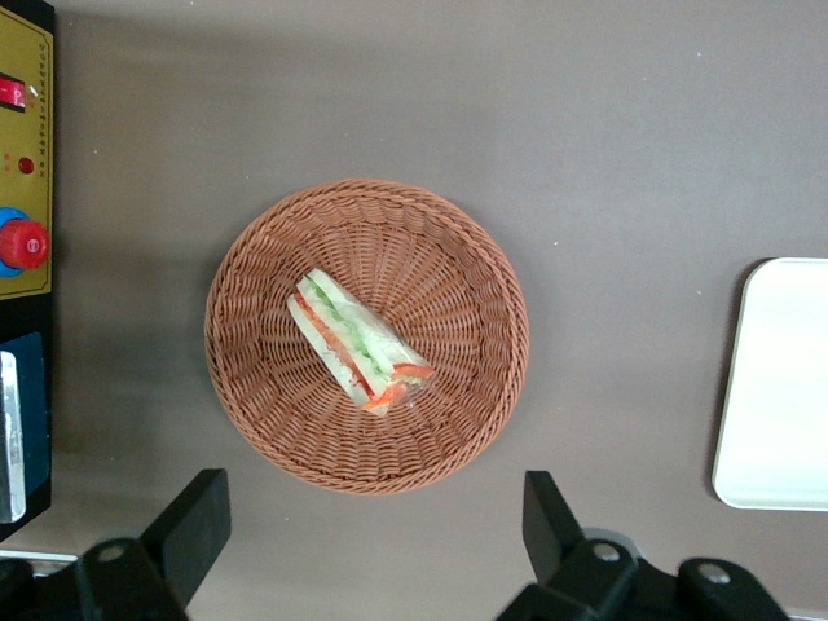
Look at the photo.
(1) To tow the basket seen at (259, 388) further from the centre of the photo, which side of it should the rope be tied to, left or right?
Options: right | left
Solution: left
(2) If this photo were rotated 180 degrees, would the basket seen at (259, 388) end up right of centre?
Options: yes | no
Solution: yes
